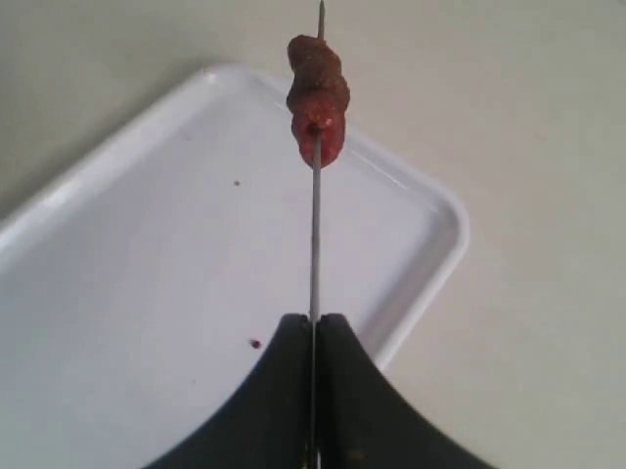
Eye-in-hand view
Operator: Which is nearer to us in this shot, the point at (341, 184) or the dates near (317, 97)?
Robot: The dates near (317, 97).
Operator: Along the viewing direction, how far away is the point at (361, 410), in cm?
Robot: About 7.6 centimetres.
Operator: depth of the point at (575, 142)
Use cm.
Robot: About 29.5 centimetres.
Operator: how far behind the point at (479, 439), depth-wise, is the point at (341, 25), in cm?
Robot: About 11.2 centimetres.
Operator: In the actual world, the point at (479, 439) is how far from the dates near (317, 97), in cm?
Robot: About 17.4 centimetres.
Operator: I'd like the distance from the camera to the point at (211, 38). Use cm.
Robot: About 32.1 centimetres.
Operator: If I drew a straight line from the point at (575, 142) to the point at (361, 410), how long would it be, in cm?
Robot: About 27.7 centimetres.
